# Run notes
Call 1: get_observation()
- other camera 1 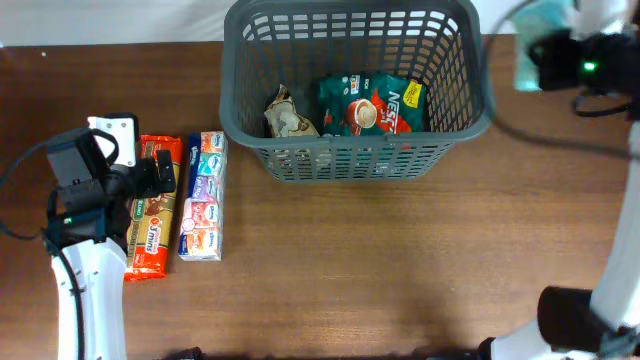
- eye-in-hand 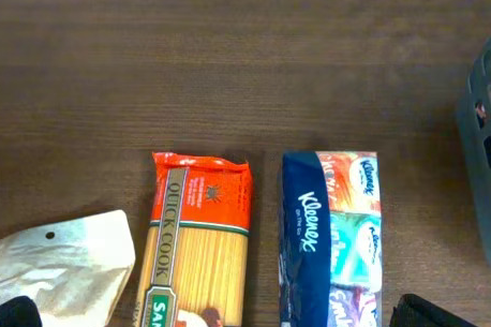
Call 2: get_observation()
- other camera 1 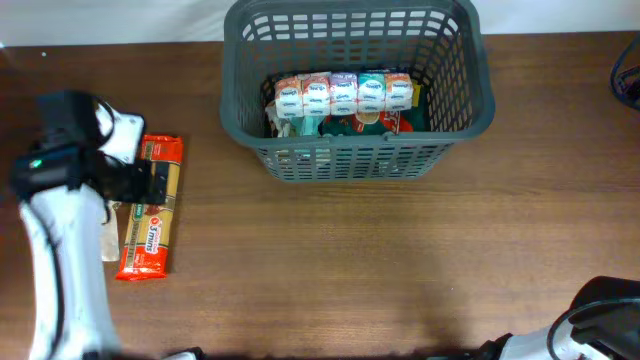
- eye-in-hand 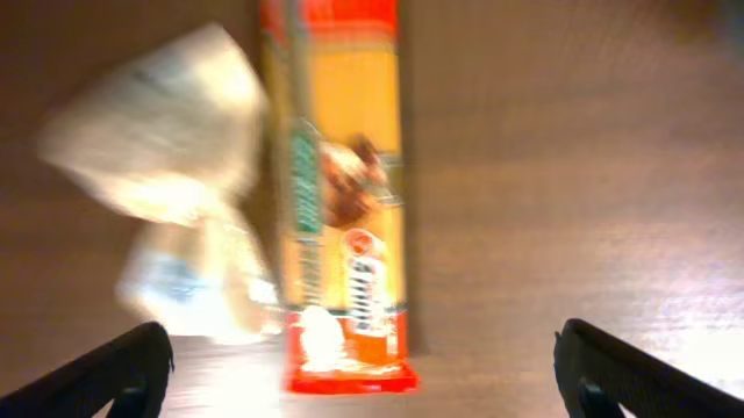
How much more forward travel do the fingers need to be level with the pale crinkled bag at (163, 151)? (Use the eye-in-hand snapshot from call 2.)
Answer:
7.1 inches
